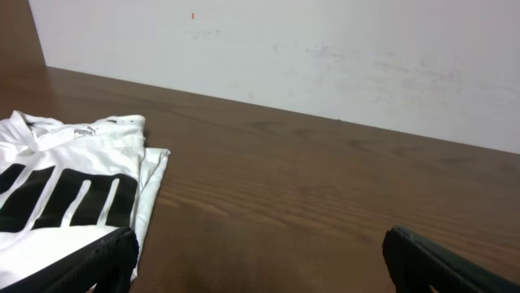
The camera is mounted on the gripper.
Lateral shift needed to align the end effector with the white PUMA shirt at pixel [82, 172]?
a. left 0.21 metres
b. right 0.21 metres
a. left 0.21 metres
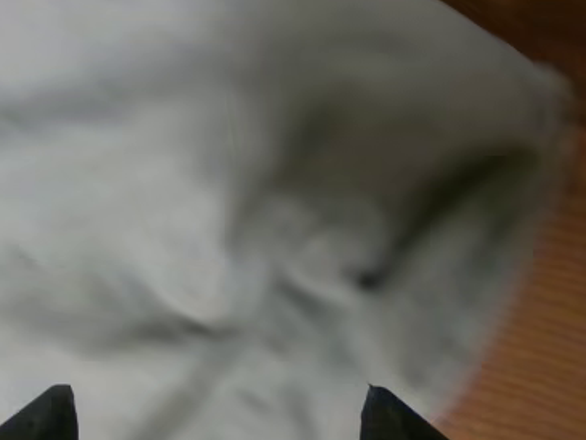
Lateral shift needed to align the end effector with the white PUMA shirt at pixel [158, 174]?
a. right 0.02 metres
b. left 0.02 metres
b. left 0.02 metres
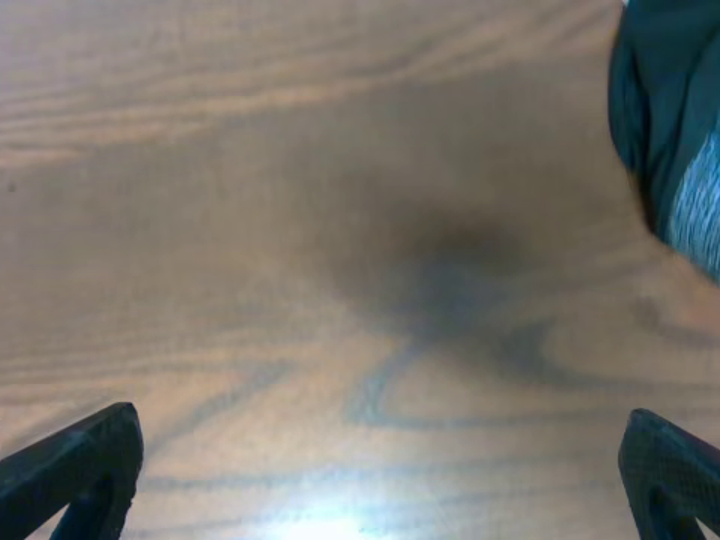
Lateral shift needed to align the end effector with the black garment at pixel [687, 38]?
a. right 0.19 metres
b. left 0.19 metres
a. right 0.19 metres
